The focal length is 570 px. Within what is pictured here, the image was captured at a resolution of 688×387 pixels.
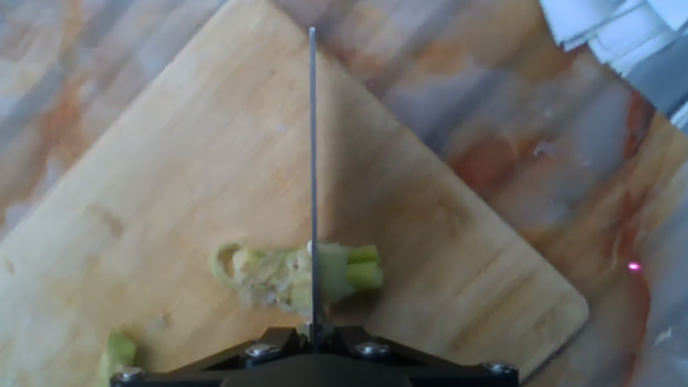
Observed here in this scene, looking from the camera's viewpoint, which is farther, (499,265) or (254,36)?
(499,265)

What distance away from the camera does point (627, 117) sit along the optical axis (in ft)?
0.977

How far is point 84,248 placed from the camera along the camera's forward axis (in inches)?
11.21

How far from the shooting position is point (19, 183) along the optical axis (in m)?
0.297

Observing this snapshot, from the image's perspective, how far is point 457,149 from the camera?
299 mm

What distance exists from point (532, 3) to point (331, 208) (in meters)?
0.143

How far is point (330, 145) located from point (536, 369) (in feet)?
0.548

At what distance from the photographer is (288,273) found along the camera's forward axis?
0.288 meters

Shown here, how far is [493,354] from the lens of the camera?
0.298 m

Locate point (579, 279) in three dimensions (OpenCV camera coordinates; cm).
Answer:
(12.5, 4.6, 31.1)

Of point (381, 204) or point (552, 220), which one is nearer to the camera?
point (381, 204)

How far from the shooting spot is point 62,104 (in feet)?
0.955

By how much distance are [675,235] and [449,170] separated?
0.128 m

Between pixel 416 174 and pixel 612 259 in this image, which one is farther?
pixel 612 259

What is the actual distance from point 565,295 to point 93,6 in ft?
0.913

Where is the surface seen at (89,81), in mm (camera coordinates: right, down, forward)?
(-130, -57, 290)

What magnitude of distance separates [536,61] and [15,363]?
1.008ft

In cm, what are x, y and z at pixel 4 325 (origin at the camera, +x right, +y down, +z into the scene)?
(-17.3, 6.7, 29.0)

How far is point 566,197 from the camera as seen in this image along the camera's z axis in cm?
30.3

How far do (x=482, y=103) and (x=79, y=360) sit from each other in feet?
0.805

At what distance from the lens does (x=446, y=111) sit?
0.295 meters
